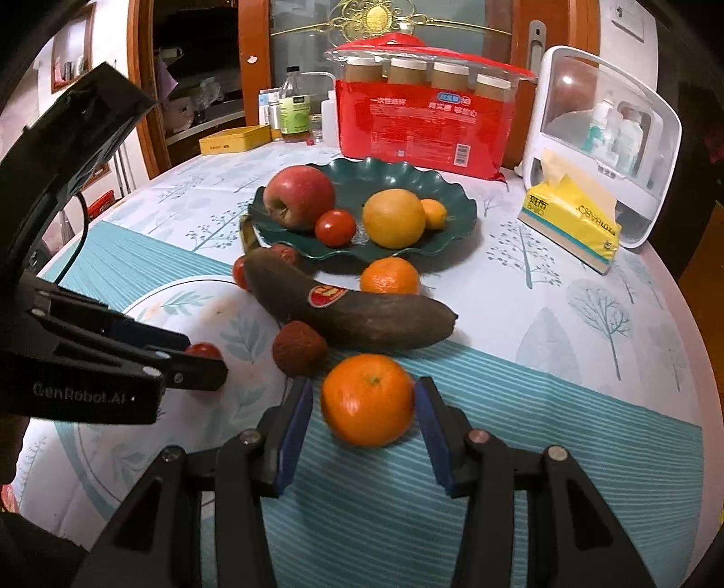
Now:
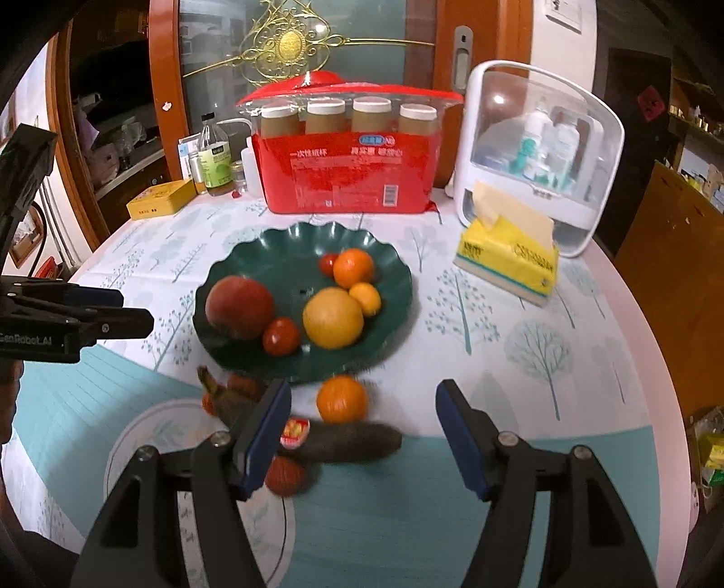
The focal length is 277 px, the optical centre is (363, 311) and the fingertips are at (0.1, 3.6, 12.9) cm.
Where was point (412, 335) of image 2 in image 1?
[473, 258]
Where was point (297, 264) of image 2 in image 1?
[363, 185]
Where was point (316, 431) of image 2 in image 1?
[354, 296]
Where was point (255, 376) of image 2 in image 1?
[299, 251]
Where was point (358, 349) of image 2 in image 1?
[414, 250]
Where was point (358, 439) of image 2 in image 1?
[403, 306]
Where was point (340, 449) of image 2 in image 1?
[378, 314]
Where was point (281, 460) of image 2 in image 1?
[301, 325]
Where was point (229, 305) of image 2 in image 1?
[290, 183]
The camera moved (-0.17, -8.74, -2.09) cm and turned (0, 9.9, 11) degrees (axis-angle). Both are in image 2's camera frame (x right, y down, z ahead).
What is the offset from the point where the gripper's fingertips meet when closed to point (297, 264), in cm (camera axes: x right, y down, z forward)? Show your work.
Match in image 1: (363, 185)
Lens distortion: too large to triangulate
Depth ≈ 33.8 cm
Right of the camera ≈ -8.3 cm
Down from the camera ≈ -5.9 cm
Offset = (right, down, depth) − fingertips = (-8.3, -5.9, 33.8) − (0.1, 3.6, 12.9) = (-8.4, -9.5, 20.9) cm
Between the fingers? no
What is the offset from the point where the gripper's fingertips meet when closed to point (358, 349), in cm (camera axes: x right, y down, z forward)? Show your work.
Match in image 1: (414, 250)
Lens distortion: small
Without the rotation = (414, 250) rotated by (0, -9.9, -11) degrees = (354, 247)
Parallax in y = 247 − 349 = -102 px
Pixels from centre = 247 − 311 = -64 px
Depth = (focal length × move down − pixels from centre × move ahead) ÷ parallax = (277 × (-8.74) − (-64) × (-2.09)) ÷ (-102) = (-2420.98 − 133.76) ÷ (-102) = -2554.74 ÷ (-102) = 25.0 cm
Right of the camera = (x − centre x) × depth ÷ focal length = (358 − 363) × 25.0 ÷ 277 = -0.5 cm
Down from the camera = (y − centre y) × depth ÷ focal length = (349 − 311) × 25.0 ÷ 277 = 3.4 cm
Offset = (right, down, depth) − fingertips = (-0.5, 3.4, 25.0) − (0.1, 3.6, 12.9) = (-0.6, -0.2, 12.1) cm
Between the fingers? no
